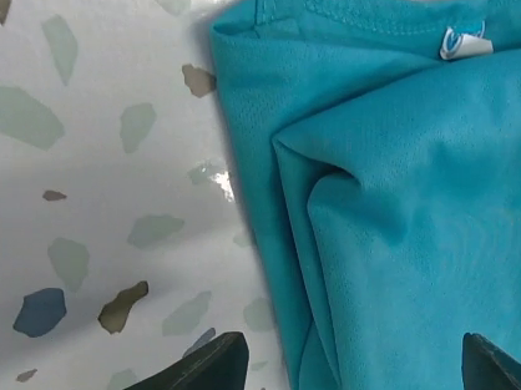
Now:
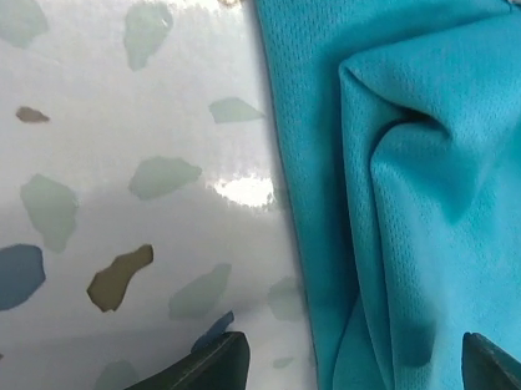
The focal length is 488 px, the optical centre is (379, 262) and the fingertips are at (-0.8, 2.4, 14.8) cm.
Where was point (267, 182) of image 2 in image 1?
[236, 226]
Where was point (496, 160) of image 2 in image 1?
[422, 191]
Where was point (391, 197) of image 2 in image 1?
[325, 232]
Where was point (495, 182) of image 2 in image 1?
[429, 208]
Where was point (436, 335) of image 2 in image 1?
[378, 340]
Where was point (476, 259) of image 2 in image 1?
[420, 273]
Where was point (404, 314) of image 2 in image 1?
[343, 326]
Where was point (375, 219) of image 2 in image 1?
[316, 250]
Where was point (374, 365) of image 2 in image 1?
[327, 367]
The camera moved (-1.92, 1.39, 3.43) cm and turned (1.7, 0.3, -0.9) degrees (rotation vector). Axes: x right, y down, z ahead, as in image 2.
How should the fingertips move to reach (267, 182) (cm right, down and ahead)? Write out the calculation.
Match in image 1: (236, 226)
Lens distortion: small
Corrected for the turn = (236, 226) rotated by (-1.7, -0.3, 0.9) degrees = (234, 238)
Disparity in y = 238 - 182 = 56 px
Pixels from centre = 238 - 262 = -24 px
Depth = (focal length · move down - pixels from centre · move ahead) / disparity = (488 · 1.39 - (-24) · 3.43) / 56 = (678.32 - (-82.32)) / 56 = 760.64 / 56 = 13.6 cm
Right of the camera = (x - centre x) · depth / focal length = (267 - 379) · 13.6 / 488 = -3.1 cm
Down from the camera = (y - centre y) · depth / focal length = (182 - 262) · 13.6 / 488 = -2.2 cm
Offset = (right, down, depth) - fingertips = (-3.1, -2.2, 13.6) - (-0.8, 2.4, 14.8) = (-2.3, -4.6, -1.2) cm
Between the fingers? no
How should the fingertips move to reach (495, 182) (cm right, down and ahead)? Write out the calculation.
Match in image 1: (429, 208)
Lens distortion: small
Corrected for the turn = (429, 208) rotated by (-1.7, -0.3, 0.9) degrees = (427, 223)
Disparity in x = 427 - 495 = -68 px
Pixels from centre = 427 - 379 = 48 px
Depth = (focal length · move right - pixels from centre · move ahead) / disparity = (488 · (-1.92) - 48 · 3.43) / (-68) = (-936.96 - 164.64) / (-68) = -1101.6 / (-68) = 16.2 cm
Right of the camera = (x - centre x) · depth / focal length = (495 - 379) · 16.2 / 488 = 3.9 cm
Down from the camera = (y - centre y) · depth / focal length = (182 - 262) · 16.2 / 488 = -2.7 cm
Offset = (right, down, depth) - fingertips = (3.9, -2.7, 16.2) - (-0.8, 2.4, 14.8) = (4.7, -5.1, 1.4) cm
Between the fingers? no
